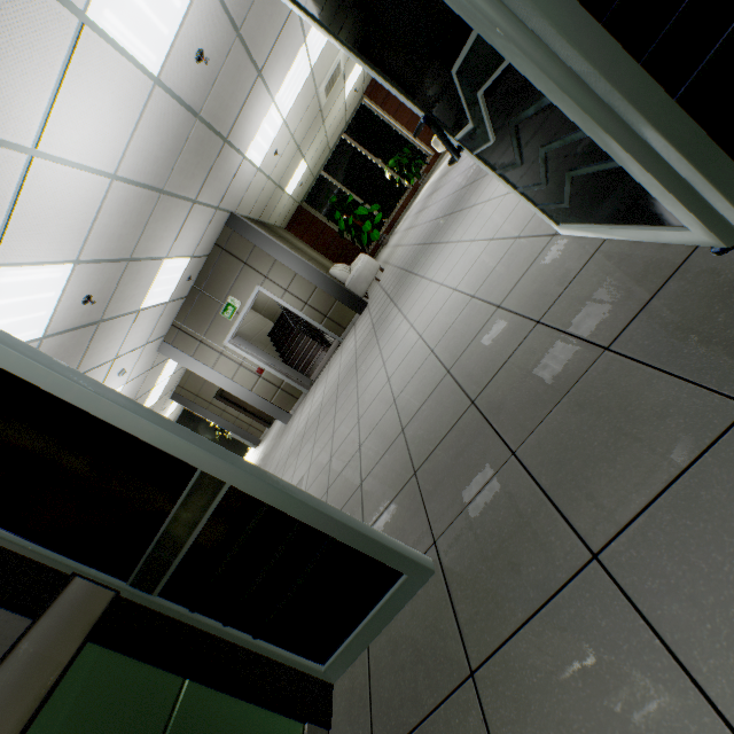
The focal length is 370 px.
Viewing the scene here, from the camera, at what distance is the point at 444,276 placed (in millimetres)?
3732

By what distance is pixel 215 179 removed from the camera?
19.0ft

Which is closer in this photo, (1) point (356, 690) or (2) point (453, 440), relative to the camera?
(1) point (356, 690)

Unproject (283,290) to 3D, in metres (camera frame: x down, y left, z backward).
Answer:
(-1.63, 1.77, -7.83)

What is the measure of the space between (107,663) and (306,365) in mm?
9296

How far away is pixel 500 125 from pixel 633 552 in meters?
1.45

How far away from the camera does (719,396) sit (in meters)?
0.89

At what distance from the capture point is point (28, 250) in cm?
326

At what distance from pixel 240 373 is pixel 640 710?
27.5 ft

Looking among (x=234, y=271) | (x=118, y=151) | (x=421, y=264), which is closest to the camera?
(x=118, y=151)

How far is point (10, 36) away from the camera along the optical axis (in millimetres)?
2203

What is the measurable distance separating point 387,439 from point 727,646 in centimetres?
204

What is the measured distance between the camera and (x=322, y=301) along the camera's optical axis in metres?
7.93

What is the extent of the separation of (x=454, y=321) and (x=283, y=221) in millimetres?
11160

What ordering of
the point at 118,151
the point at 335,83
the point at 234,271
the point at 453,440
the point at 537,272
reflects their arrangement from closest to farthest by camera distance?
the point at 453,440 → the point at 537,272 → the point at 118,151 → the point at 234,271 → the point at 335,83

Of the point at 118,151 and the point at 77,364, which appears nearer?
the point at 118,151

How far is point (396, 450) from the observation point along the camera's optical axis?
2.39 metres

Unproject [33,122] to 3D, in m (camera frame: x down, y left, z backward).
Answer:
(-1.76, 2.39, -2.63)

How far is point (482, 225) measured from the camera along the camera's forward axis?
3572 millimetres

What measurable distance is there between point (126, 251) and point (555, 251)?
499 centimetres

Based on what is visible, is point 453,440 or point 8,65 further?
point 8,65

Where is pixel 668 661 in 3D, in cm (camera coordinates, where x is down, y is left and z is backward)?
(57, -58, -71)

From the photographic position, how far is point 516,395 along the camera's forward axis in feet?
5.25
